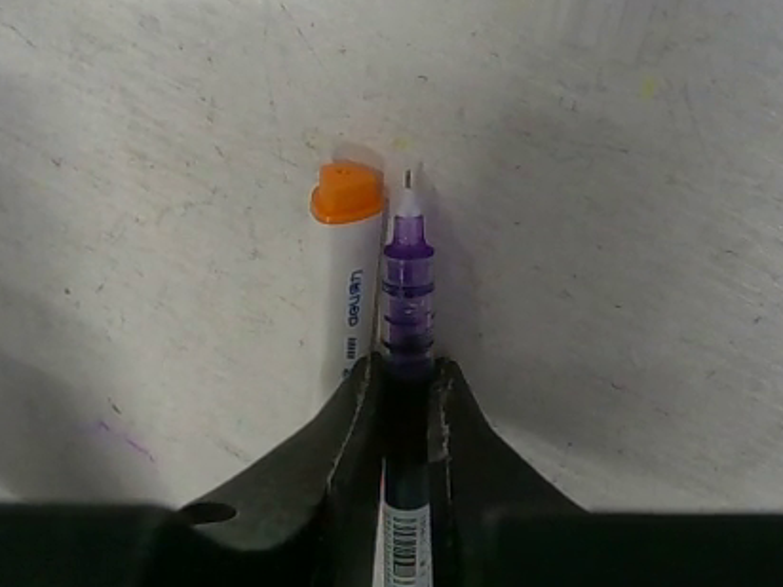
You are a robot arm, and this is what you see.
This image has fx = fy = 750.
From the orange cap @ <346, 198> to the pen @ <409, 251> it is 1.5 centimeters.
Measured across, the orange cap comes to 1.3 centimeters.
